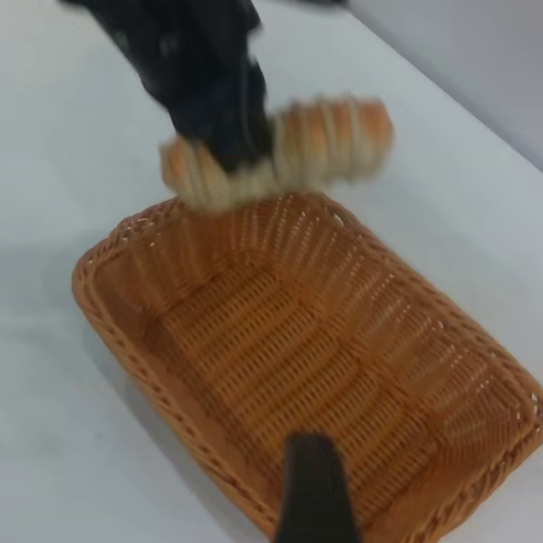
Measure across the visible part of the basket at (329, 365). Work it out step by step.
Physical size ~ 29.5 cm
Edges: (151, 207), (464, 520)
Size in pixels = sqrt((464 - 151)**2 + (520 - 207)**2) = 443 px
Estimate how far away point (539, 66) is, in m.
0.663
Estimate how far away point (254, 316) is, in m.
0.602
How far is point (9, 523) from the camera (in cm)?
53.5
